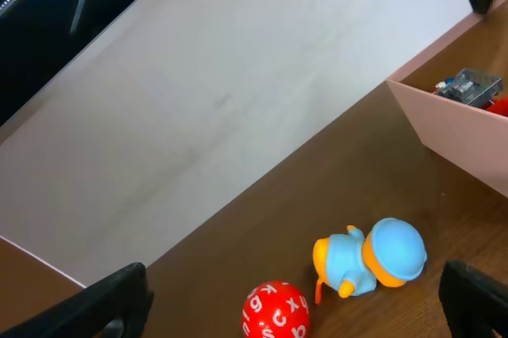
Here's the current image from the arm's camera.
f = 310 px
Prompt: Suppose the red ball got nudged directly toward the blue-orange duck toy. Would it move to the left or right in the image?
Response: right

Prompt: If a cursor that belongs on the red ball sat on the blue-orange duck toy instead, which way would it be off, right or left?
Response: right

